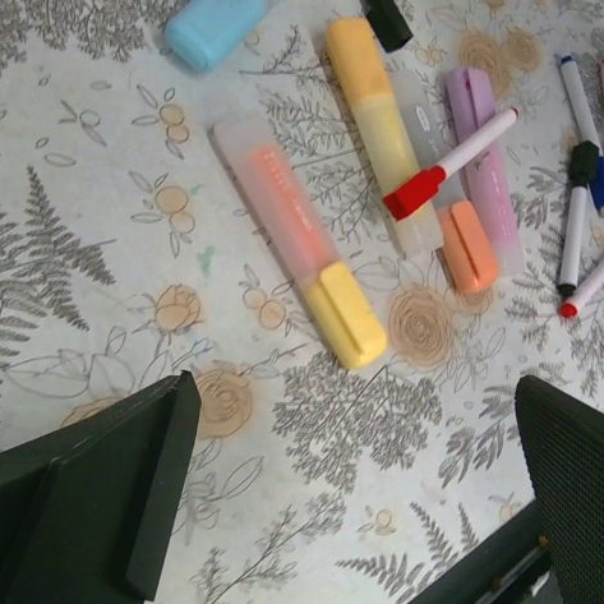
To place the pink highlighter at [473, 107] at the yellow cap at [349, 324], the robot would have to move it horizontally to the left in the image.
The displacement taking the yellow cap at [349, 324] to the orange highlighter at [277, 201], expressed in the camera's left/right, up/down and forward/back, is 0.030 metres to the left, 0.051 metres up and 0.002 metres back.
In image terms, the vertical direction the pink highlighter at [473, 107] must move to reach the yellow cap at [349, 324] is down.
